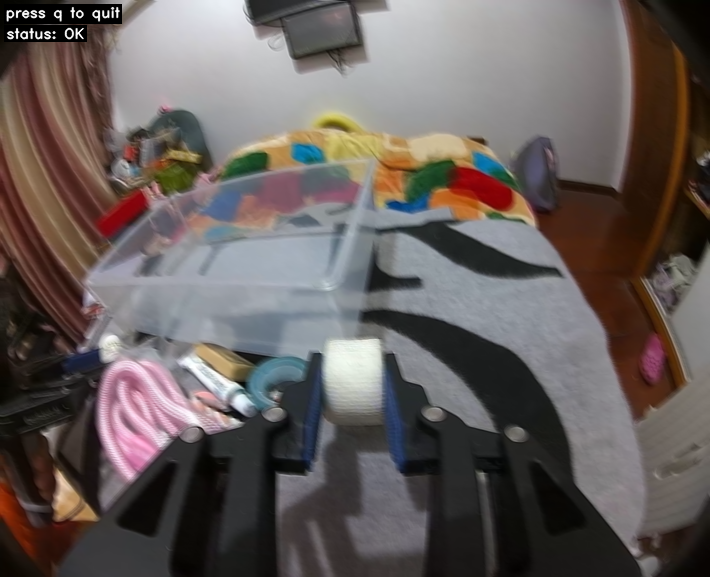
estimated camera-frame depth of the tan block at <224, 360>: 6.0 inches
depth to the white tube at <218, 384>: 5.7 inches
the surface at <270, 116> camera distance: 54.4 inches
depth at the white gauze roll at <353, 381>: 4.3 inches
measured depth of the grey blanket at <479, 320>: 6.5 inches
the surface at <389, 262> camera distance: 8.8 inches
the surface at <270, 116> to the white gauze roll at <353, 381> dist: 69.7 inches
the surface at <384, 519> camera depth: 3.7 inches
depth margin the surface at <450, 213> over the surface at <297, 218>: 7.6 inches
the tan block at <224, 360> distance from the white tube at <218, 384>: 0.6 inches
